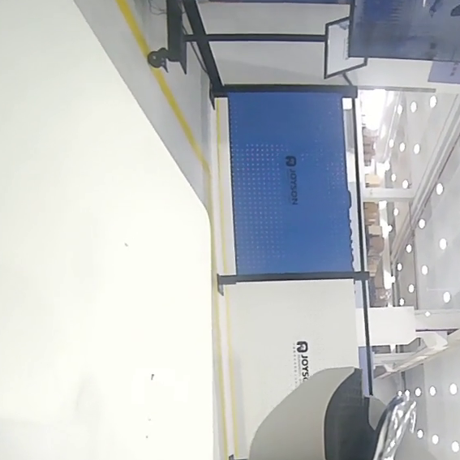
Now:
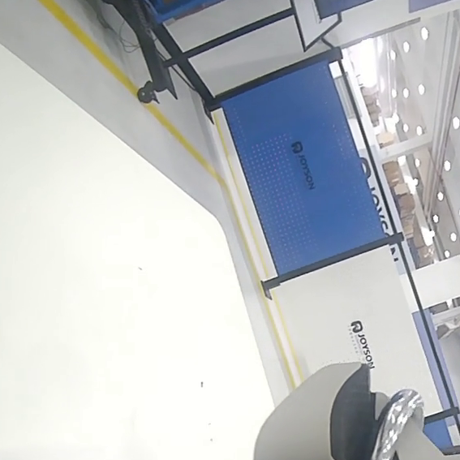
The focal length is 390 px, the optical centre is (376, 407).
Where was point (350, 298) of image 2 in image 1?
[302, 317]
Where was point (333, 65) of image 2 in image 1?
[346, 99]
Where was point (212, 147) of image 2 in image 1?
[206, 130]
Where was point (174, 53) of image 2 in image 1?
[197, 31]
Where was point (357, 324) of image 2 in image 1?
[302, 345]
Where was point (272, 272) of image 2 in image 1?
[231, 270]
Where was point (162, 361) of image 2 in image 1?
[126, 345]
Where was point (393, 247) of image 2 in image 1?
[356, 282]
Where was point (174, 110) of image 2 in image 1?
[179, 83]
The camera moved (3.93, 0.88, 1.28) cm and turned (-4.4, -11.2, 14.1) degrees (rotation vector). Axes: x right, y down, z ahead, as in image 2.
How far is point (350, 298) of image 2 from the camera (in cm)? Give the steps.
Same point in image 1: (302, 317)
Lens distortion: small
With the camera's turn undone = (302, 317) rotated by (4.4, 11.2, -14.1) degrees = (355, 299)
Disparity in x = 355 − 350 = 5 px, too small to triangulate
Depth by eye ≈ 308.6 cm
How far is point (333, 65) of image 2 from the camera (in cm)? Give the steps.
Same point in image 1: (346, 99)
Lens distortion: too large to triangulate
Depth by eye ≈ 288.4 cm
